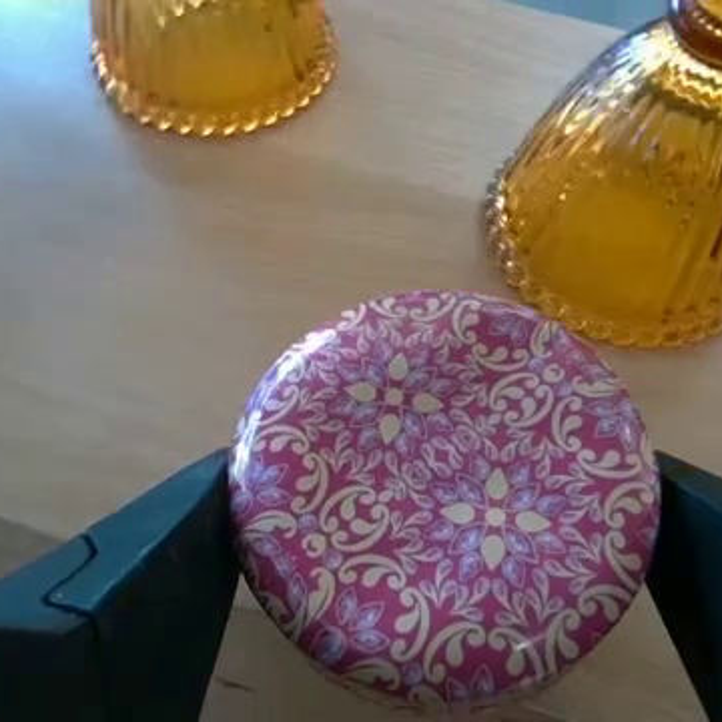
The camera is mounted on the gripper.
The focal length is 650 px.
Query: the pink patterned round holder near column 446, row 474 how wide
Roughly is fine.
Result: 6 cm wide.
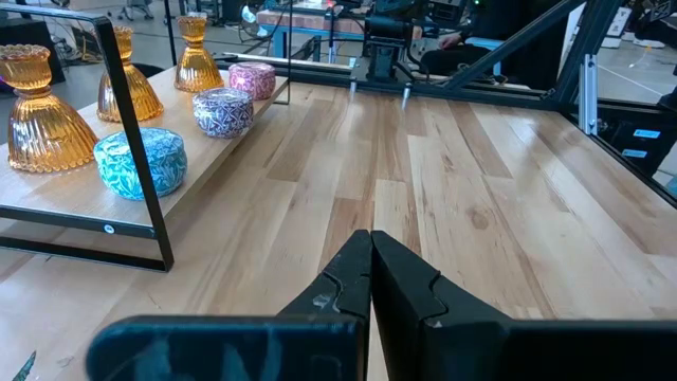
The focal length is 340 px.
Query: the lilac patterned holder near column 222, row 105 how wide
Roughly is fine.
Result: 6 cm wide.
